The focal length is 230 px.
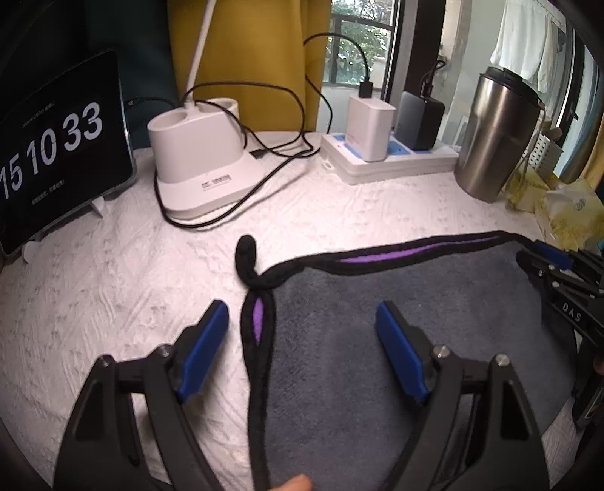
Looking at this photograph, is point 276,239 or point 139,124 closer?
point 276,239

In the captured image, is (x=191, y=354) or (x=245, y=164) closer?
(x=191, y=354)

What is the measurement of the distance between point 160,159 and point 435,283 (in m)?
0.25

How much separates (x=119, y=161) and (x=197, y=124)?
4.10 inches

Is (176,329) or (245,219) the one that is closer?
(176,329)

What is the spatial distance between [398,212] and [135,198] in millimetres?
262

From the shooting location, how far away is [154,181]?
20.6 cm

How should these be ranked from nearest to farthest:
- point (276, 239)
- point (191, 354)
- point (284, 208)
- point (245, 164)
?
point (191, 354) < point (276, 239) < point (284, 208) < point (245, 164)

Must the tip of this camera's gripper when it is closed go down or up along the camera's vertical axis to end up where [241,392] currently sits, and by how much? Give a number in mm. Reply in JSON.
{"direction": "down", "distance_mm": 43}

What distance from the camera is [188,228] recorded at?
0.545 feet

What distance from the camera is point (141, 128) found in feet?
0.70

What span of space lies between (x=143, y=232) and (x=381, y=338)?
0.637ft

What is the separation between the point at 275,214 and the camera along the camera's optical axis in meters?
0.19

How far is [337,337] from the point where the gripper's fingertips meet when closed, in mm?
30

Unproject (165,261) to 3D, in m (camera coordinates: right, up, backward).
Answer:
(-0.098, -0.013, -0.149)

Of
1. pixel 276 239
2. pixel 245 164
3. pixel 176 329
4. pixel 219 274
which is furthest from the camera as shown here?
pixel 245 164

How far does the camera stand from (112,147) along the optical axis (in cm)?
16.8

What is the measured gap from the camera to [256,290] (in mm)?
136

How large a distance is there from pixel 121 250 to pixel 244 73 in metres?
0.20

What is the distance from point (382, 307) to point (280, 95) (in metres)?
0.22

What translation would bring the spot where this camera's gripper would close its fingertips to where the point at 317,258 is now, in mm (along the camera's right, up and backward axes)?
(10, 27, -1)

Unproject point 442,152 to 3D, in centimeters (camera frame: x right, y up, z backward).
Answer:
(18.8, 12.0, -24.4)

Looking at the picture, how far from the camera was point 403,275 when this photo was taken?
0.14m

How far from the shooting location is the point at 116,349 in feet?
0.33

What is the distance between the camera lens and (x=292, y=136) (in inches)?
10.28

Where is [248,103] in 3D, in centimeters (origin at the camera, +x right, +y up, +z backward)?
(-5.5, 14.9, -20.9)

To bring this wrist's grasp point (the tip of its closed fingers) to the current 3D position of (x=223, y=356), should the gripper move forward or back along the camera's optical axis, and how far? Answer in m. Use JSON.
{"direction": "back", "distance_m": 0.018}
